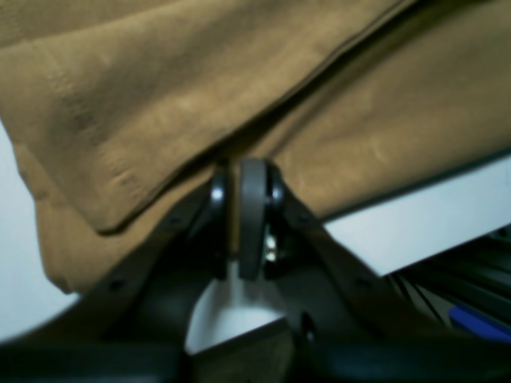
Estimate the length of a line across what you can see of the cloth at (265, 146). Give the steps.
Real size: about 21.5 cm
Edge pixels: (13, 146), (510, 146)
Size in pixels = 510 - 13 = 497 px
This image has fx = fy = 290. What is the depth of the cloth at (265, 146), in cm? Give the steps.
Distance = focal length * real size / size in pixels = 290 * 21.5 / 497 = 12.5 cm
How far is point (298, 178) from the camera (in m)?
0.122
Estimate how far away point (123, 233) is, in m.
0.119
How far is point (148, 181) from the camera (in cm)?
11.6
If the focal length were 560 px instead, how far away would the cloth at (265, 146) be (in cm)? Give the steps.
Distance = focal length * real size / size in pixels = 560 * 21.5 / 497 = 24.2 cm
